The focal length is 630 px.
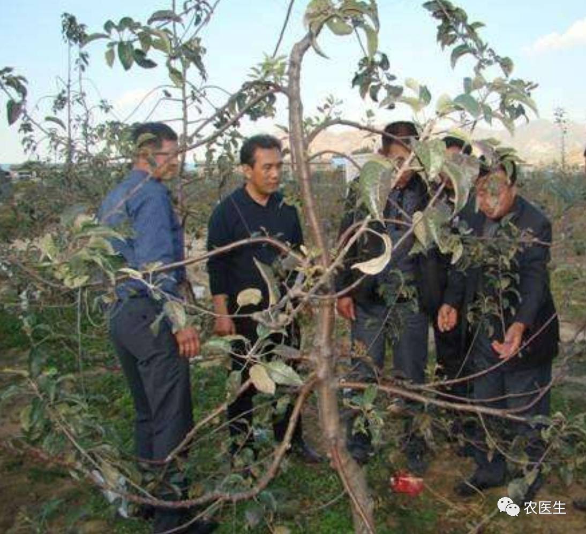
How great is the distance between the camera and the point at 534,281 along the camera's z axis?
109 inches

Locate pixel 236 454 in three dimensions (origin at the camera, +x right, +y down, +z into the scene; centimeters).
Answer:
(-18, 59, 198)

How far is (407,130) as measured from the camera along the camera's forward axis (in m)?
3.14

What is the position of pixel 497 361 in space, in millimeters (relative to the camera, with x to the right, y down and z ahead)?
(951, 439, 2934)

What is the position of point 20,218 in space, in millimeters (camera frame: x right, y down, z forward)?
(-2407, -428, 5586)

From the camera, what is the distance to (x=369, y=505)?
5.48 feet

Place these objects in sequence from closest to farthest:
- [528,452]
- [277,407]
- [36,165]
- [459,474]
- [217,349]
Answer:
[217,349] → [277,407] → [528,452] → [459,474] → [36,165]

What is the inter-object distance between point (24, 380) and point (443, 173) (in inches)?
39.8

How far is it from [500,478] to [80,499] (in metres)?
2.14

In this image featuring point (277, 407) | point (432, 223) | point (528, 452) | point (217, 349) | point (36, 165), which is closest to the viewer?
point (432, 223)

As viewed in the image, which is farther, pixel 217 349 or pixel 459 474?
pixel 459 474

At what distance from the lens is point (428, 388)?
5.67 ft

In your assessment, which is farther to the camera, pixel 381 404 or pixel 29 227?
pixel 29 227

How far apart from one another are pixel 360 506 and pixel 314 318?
0.49m

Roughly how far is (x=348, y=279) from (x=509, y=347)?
0.89 meters

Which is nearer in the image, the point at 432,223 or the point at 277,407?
the point at 432,223

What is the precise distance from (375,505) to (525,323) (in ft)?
3.50

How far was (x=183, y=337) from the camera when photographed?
8.48ft

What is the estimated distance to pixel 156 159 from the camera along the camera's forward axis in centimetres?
251

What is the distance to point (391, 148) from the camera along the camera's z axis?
3.08 metres

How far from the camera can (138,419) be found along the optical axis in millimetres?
3033

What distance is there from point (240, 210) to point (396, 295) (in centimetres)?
92

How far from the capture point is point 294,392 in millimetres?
1764
